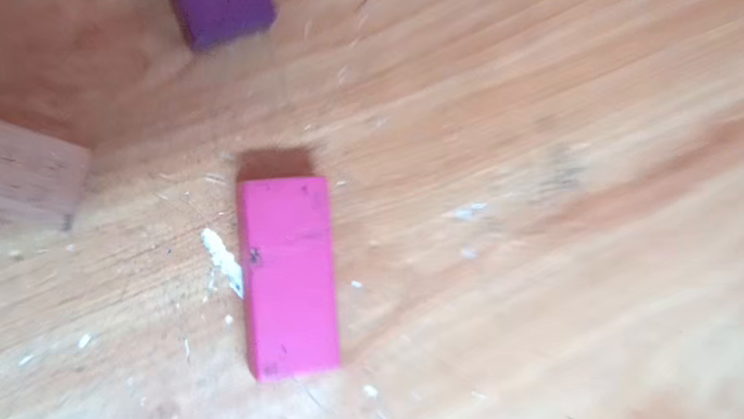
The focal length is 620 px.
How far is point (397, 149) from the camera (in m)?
0.239
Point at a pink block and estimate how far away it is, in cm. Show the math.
Position in the image: (288, 279)
Edges: (282, 178), (296, 375)
Span in pixels = sqrt((296 - 282)**2 + (375 - 178)**2) = 197 px
True span ~ 6.4 cm
Depth = focal length * true span / span in pixels = 620 * 6.4 / 197 = 20.1 cm
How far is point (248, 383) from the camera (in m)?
0.216
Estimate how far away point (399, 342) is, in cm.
23.6
